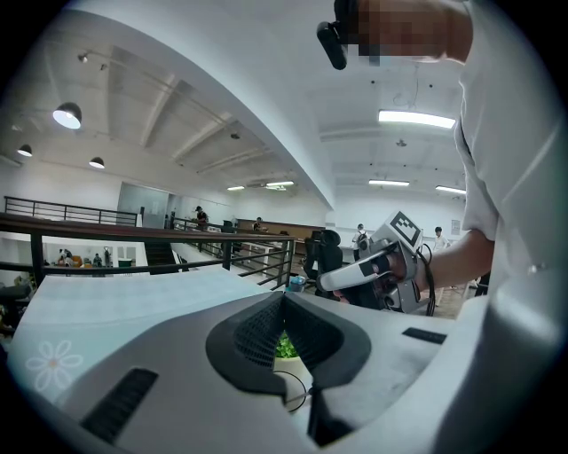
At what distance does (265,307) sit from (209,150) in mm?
5576

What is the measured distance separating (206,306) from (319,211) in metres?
5.504

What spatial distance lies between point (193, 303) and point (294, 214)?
5.648 metres

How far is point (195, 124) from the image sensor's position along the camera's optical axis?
2.905m

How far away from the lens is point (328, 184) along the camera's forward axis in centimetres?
402.9

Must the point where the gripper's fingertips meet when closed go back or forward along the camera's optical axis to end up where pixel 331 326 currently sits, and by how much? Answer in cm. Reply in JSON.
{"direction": "back", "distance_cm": 5.3}

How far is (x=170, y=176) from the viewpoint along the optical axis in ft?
15.708

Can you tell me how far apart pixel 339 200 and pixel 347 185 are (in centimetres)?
71.2

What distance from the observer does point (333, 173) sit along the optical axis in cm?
446.5

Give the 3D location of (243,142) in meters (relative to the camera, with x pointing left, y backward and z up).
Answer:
(1.204, -3.600, 2.547)

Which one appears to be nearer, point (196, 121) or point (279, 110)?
point (279, 110)

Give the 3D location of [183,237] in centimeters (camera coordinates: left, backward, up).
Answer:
(66.4, -77.1, -7.4)

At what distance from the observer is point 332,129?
2.730m

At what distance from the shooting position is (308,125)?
2290 mm

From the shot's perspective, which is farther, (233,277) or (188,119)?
(188,119)

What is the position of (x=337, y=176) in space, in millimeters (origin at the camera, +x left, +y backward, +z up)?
(-2014, -4611, 1862)

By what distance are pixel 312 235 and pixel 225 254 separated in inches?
65.08

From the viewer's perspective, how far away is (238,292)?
0.611m

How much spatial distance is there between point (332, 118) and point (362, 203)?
345.2 cm

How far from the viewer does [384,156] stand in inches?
120.92

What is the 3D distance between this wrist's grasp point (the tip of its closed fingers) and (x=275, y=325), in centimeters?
3.5

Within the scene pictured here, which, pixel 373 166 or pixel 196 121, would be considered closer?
pixel 196 121

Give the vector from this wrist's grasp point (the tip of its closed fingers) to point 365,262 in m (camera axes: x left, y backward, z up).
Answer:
(-0.105, -0.056, 0.002)

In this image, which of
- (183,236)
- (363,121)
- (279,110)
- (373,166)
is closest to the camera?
(183,236)

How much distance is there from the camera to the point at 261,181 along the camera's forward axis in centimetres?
586.1

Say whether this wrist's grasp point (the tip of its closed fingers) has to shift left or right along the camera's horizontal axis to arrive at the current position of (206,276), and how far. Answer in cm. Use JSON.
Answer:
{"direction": "left", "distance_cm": 46.9}

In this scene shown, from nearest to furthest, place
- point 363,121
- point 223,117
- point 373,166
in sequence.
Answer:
point 363,121 < point 223,117 < point 373,166
